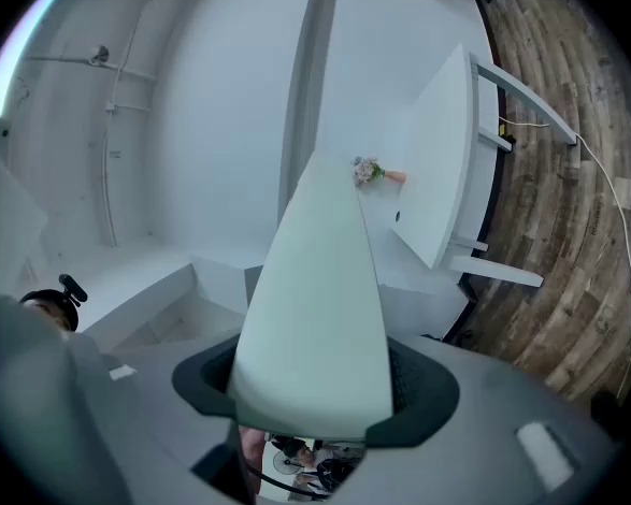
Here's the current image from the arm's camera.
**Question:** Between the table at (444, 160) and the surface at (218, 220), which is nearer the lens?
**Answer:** That's the table at (444, 160).

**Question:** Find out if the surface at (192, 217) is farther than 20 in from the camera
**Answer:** Yep.

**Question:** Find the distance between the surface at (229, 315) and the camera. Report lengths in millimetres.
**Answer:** Around 1611 mm.

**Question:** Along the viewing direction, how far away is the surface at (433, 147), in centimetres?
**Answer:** The camera is 49.0 cm from the surface at (433, 147).

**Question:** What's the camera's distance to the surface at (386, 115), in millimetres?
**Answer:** Somewhere near 751 mm.

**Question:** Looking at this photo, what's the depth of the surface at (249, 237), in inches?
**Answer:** Maybe 42.7 in.

